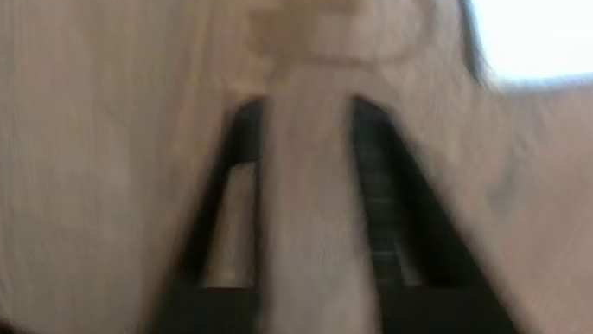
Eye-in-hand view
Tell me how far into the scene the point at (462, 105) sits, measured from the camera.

0.370 metres.

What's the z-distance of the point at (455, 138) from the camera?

0.381 metres.

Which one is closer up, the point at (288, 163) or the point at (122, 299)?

The point at (288, 163).

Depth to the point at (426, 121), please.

0.379 metres.

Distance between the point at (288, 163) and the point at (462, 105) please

0.128 metres.

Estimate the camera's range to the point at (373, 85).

0.374 metres.

